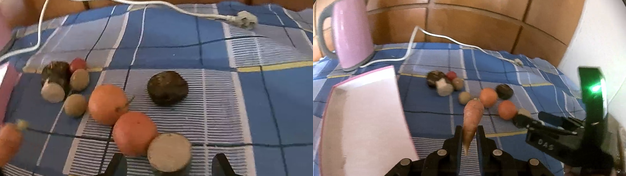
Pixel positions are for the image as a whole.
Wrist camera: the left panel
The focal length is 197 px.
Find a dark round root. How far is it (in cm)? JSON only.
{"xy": [168, 88], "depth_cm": 19.8}
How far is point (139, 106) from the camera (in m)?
0.212
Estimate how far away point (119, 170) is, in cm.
10.6
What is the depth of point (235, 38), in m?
0.244
